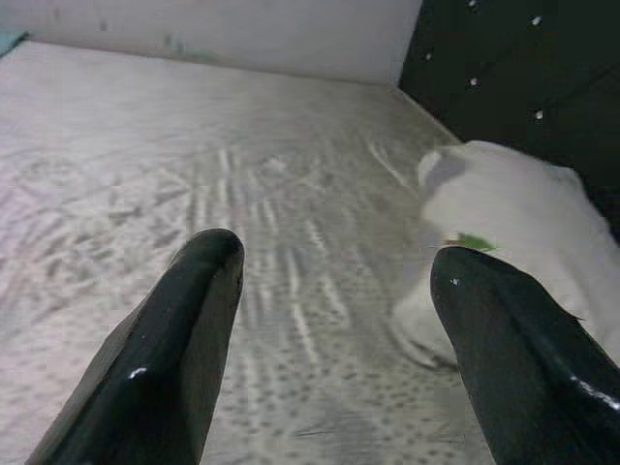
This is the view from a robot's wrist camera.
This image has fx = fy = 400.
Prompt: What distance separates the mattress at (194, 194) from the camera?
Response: approximately 680 millimetres

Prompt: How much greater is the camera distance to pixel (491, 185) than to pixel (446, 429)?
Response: approximately 160 millimetres

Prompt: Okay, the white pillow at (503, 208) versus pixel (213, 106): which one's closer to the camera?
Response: the white pillow at (503, 208)

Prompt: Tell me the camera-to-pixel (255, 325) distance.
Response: approximately 485 millimetres

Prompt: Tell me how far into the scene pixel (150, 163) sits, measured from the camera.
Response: approximately 730 millimetres

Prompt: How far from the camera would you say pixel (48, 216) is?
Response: approximately 569 millimetres

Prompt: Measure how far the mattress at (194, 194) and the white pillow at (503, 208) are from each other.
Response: approximately 486 millimetres

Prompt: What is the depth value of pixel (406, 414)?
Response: approximately 431 millimetres

